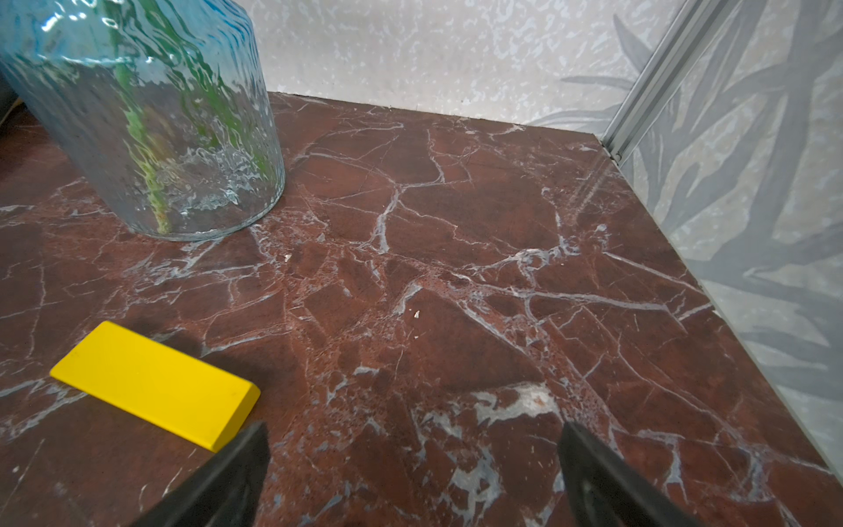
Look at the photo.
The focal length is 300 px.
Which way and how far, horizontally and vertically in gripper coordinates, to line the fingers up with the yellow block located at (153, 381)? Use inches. Left: 5.2 inches and down: 1.1 inches
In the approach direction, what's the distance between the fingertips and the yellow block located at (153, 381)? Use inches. Around 1.8 inches
